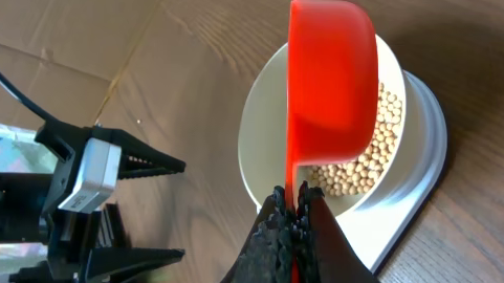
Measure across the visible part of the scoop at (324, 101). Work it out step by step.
True size: about 2.7 cm
Endpoints: (287, 101), (377, 102)
Apparent size = sqrt((377 - 287)^2 + (102 - 101)^2) = 90 px
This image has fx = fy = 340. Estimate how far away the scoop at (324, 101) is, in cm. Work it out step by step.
Depth = focal length * true size / apparent size = 340 * 2.7 / 90 = 10.2 cm
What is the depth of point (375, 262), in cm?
28.4
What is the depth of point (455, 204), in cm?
27.3
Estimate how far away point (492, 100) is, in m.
0.278
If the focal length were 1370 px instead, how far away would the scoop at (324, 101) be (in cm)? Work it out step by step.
Depth = focal length * true size / apparent size = 1370 * 2.7 / 90 = 41.1 cm
